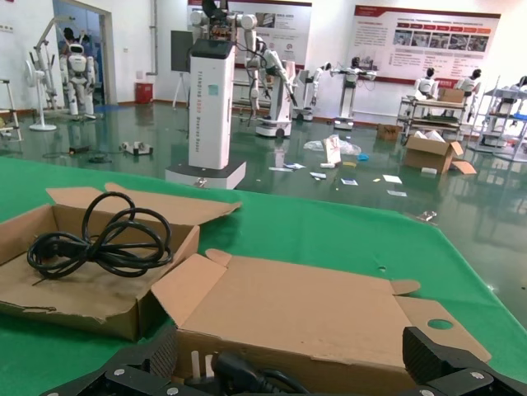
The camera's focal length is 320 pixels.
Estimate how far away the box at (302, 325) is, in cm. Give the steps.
True size ≈ 30.4 cm
Opposite edges: (166, 310), (481, 345)
Size in the image = √((481 − 166)² + (345 − 310)²) = 317 px
Depth = focal length × true size ÷ size in the image = 320 × 30.4 ÷ 317 = 30.7 cm
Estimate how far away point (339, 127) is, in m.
6.93
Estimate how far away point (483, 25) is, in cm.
589.1
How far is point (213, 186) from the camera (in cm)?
247.3
